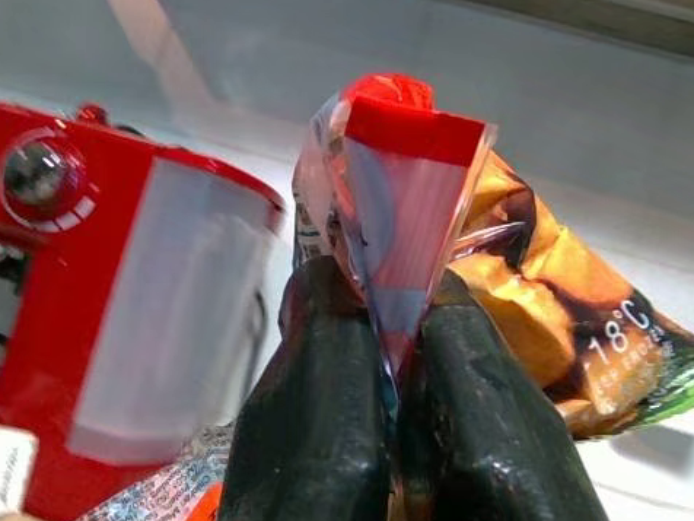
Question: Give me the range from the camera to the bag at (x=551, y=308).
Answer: 0.108 metres

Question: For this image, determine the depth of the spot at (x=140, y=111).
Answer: 0.622 metres

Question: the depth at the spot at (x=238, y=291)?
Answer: 0.450 metres

